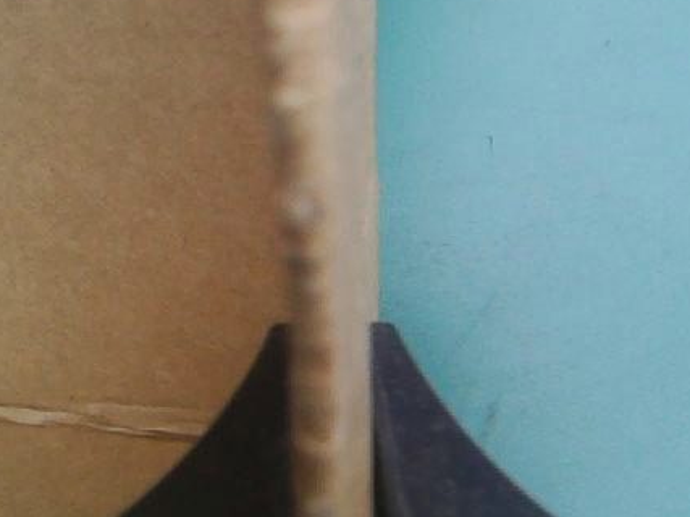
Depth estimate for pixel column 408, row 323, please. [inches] 16.6 inches.
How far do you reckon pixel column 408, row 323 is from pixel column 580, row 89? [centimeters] 16.4 centimeters.
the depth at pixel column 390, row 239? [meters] 0.435 meters.
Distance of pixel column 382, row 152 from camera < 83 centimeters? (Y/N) Y.
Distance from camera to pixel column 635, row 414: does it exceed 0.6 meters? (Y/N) N.
